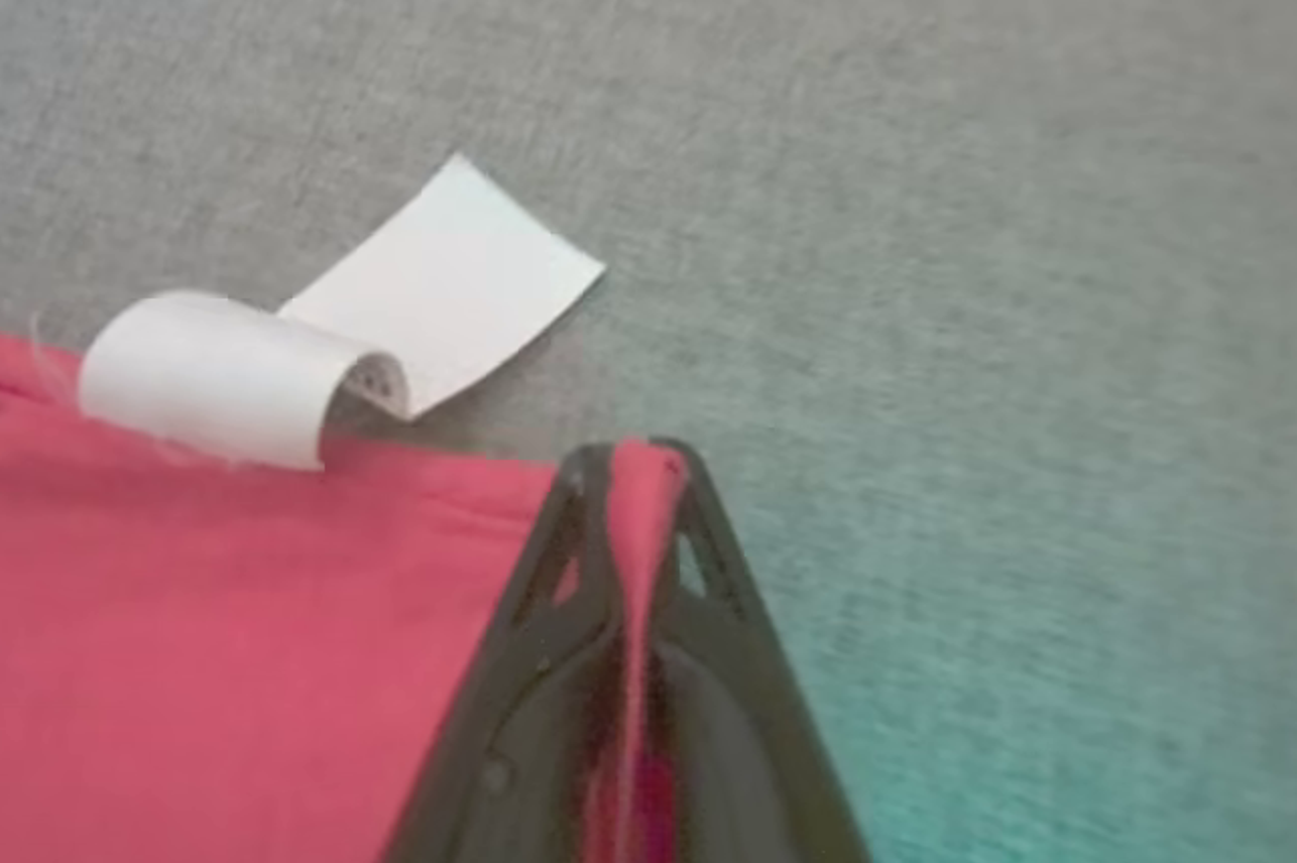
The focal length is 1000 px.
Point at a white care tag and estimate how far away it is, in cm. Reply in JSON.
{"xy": [206, 372], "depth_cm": 10.0}
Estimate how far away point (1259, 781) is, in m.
0.10
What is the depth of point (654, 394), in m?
0.12
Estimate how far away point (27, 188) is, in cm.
12.6
